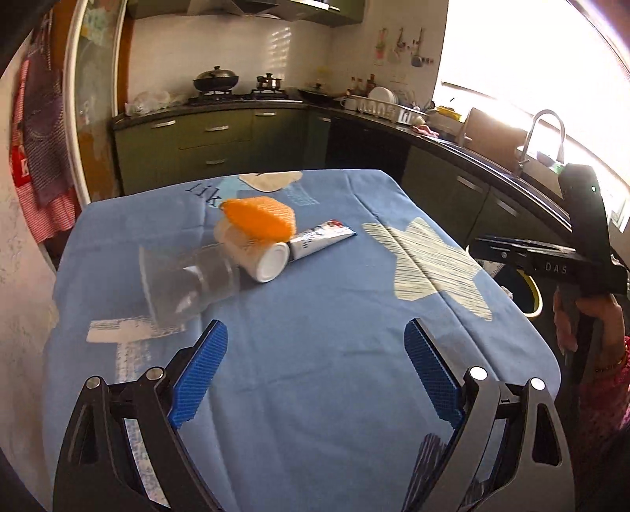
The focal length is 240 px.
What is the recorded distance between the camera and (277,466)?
0.386 ft

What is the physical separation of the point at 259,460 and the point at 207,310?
14.1 cm

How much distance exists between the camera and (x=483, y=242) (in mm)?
183

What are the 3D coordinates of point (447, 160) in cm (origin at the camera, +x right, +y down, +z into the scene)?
(52.0, -38.2, 77.1)

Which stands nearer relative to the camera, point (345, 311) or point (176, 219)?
point (345, 311)

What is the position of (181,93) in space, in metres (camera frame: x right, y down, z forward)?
(-0.963, -1.224, 1.275)

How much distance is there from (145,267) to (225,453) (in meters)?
0.144

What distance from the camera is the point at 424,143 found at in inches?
32.76

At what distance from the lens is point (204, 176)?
1.356 m

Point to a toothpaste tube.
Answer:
(299,248)

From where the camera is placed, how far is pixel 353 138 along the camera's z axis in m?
1.171

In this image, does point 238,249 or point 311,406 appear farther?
point 238,249

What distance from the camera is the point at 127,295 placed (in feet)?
0.664

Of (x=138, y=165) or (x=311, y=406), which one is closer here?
(x=311, y=406)

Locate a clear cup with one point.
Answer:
(185, 284)

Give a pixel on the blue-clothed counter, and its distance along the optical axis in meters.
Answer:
(315, 355), 0.192 meters

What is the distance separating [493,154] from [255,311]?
1373mm

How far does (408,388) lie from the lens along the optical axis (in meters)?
0.173

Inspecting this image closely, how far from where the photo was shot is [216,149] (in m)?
1.296

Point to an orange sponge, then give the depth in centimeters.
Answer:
(258, 217), 20.1 centimeters

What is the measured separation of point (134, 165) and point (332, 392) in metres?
1.525
